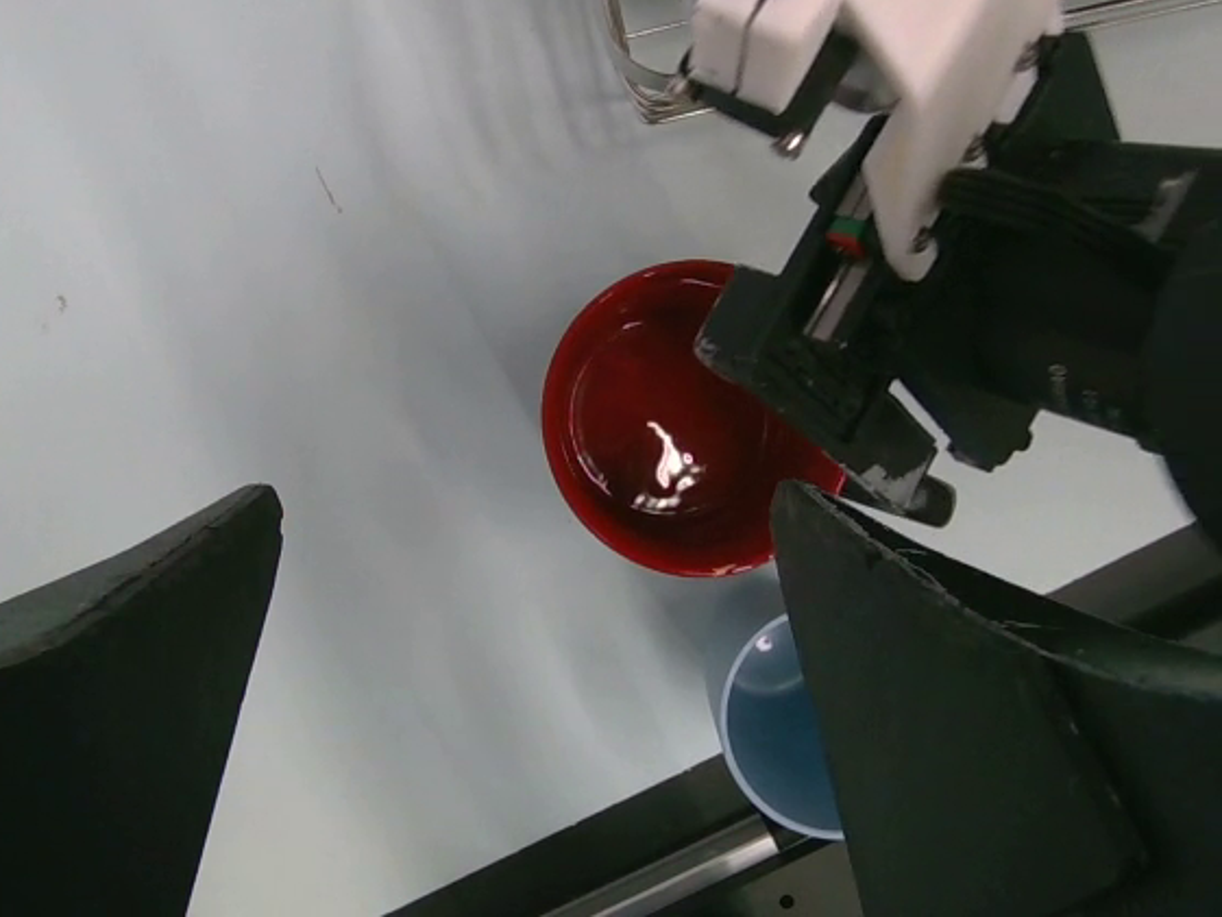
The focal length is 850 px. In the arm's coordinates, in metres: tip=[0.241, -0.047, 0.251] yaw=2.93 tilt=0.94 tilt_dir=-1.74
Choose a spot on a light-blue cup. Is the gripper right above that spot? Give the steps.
Light-blue cup: at (759, 698)
Where the gripper would land: (546, 471)
Gap right in the picture: about 0.081 m
Gap up in the picture: about -0.091 m
Picture right, in the arm's axes = (cos(yaw), sin(yaw)) = (cos(2.93), sin(2.93)) = (-0.978, 0.210)
Picture up, in the arm's axes = (-sin(yaw), cos(yaw)) = (-0.210, -0.978)
Move = gap right * picture right + gap up * picture up = 0.081 * (-0.978, 0.210) + (-0.091) * (-0.210, -0.978) = (-0.060, 0.106) m
Goal = tip + move = (0.241, -0.047) + (-0.060, 0.106) = (0.181, 0.059) m
Distance to move = sqrt((-0.060)^2 + 0.106^2) = 0.122 m
Lined up (within 0.02 m)? 0.122 >= 0.02, so no
